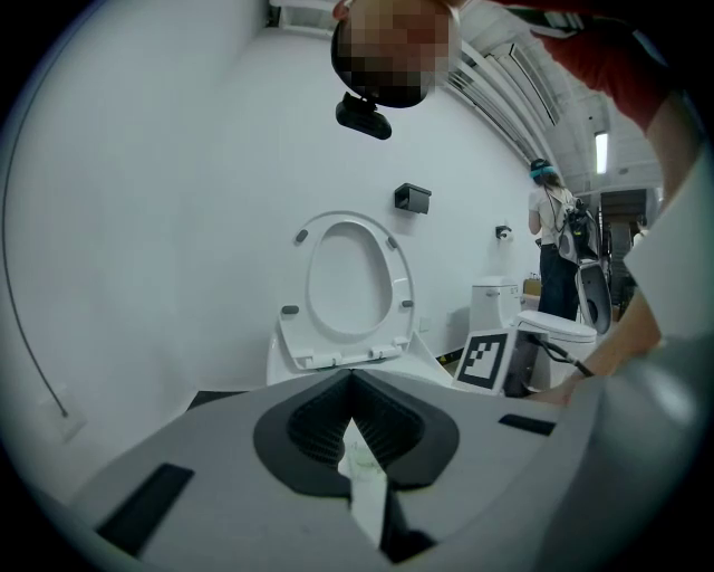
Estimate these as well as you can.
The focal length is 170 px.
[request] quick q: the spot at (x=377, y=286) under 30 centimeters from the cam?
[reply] No
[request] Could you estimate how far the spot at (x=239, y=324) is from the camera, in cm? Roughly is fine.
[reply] 61 centimeters
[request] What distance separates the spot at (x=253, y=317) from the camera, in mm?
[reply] 635 millimeters
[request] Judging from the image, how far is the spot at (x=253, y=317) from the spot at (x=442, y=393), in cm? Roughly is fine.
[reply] 74 centimeters
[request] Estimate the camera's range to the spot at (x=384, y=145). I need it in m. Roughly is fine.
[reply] 0.77 meters
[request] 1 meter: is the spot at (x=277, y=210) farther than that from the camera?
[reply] No
